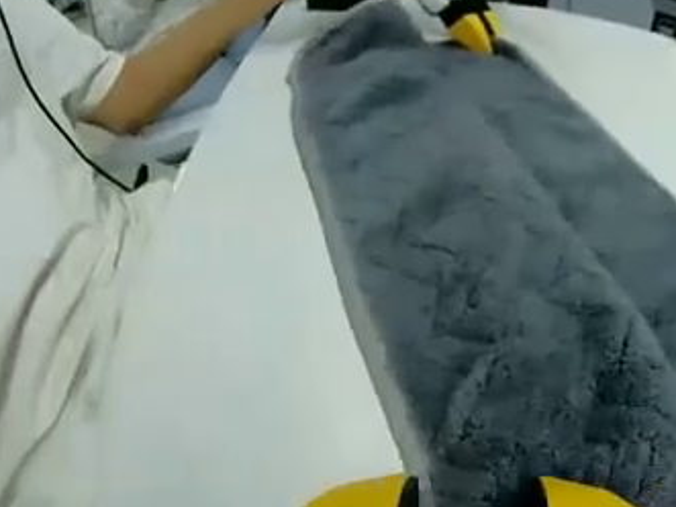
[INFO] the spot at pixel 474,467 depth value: 11.0 centimetres
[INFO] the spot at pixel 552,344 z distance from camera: 13.5 centimetres
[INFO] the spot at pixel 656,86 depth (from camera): 36.0 centimetres
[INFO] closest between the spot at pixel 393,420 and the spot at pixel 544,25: the spot at pixel 393,420
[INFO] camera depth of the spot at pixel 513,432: 11.4 centimetres
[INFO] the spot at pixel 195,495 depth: 12.6 centimetres
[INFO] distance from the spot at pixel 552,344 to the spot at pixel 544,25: 55.5 centimetres
